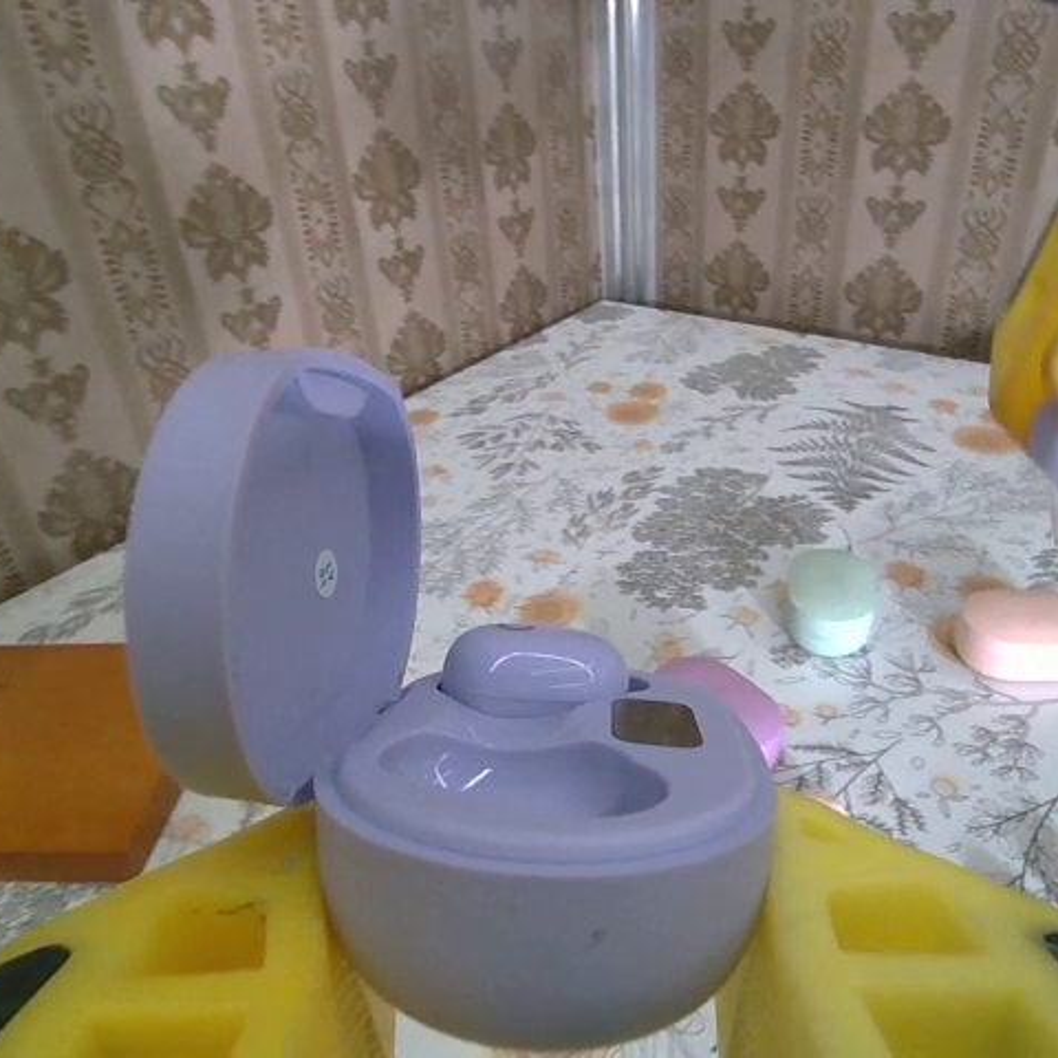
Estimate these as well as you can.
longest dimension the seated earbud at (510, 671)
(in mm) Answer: 20
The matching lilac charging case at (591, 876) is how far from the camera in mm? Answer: 56
